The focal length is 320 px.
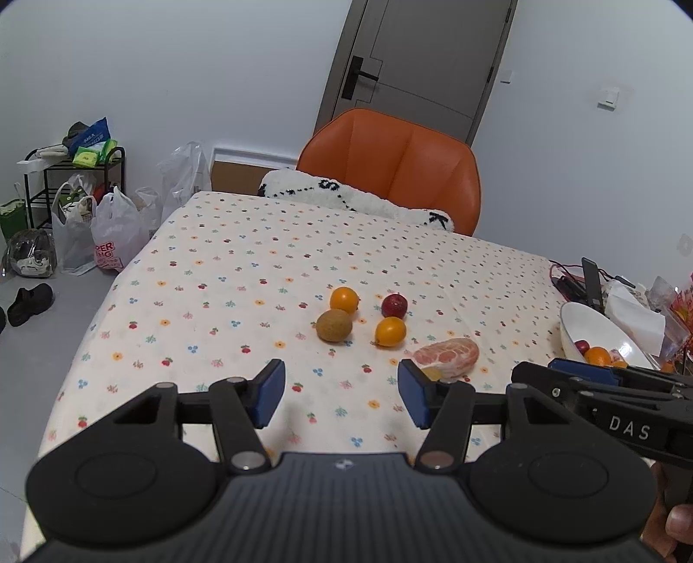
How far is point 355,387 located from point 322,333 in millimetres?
49

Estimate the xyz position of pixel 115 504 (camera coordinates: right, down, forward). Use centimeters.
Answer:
(-4.2, 3.9, 3.8)

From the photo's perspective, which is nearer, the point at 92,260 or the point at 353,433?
the point at 353,433

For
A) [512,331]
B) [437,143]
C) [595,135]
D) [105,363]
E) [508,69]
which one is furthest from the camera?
[508,69]

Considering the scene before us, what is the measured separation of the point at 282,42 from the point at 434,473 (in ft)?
5.576

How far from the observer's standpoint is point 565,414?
6.7cm

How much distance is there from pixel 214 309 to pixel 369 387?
0.134m

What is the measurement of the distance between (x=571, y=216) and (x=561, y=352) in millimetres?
986

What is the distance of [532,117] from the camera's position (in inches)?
46.12

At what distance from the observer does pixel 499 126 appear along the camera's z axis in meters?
1.411

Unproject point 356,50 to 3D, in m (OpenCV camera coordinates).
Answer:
(0.059, -1.175, 1.263)

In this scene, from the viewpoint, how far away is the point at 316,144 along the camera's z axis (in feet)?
2.496

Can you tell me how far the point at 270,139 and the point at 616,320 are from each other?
1.595m

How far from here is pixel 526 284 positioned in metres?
0.463

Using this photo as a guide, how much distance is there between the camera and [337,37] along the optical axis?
1.216 meters

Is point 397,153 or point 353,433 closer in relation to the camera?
point 353,433

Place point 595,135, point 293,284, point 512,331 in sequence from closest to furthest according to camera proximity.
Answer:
point 293,284 < point 512,331 < point 595,135

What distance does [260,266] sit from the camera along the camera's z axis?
0.310 m

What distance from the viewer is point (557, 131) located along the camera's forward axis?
104.2 centimetres

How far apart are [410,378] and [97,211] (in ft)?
4.668

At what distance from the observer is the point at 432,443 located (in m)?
0.064

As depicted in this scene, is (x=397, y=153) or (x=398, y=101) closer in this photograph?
(x=397, y=153)

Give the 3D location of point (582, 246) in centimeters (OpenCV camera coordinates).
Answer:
(88.3, -16.5, 95.1)
